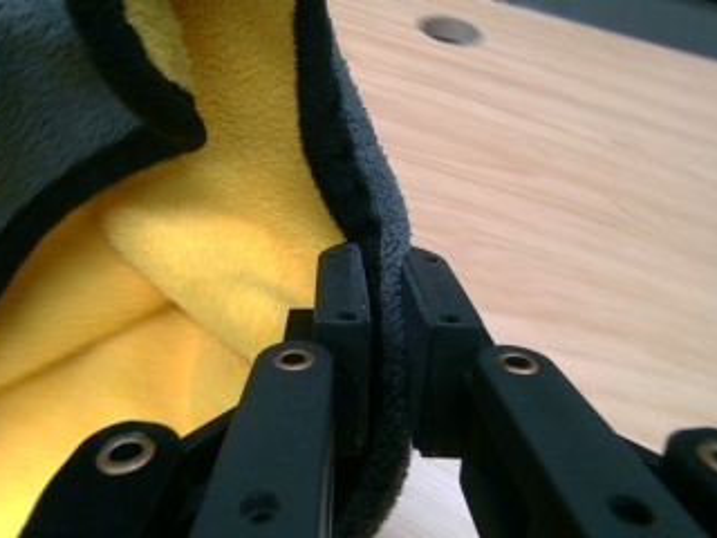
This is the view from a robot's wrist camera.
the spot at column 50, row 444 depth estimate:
13.5 cm
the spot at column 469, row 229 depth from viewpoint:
23.7 cm
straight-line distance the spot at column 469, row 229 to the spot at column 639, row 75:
24.2 cm
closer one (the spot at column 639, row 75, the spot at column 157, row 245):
The spot at column 157, row 245
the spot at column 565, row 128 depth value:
30.9 cm
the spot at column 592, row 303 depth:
21.7 cm
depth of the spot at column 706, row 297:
22.9 cm
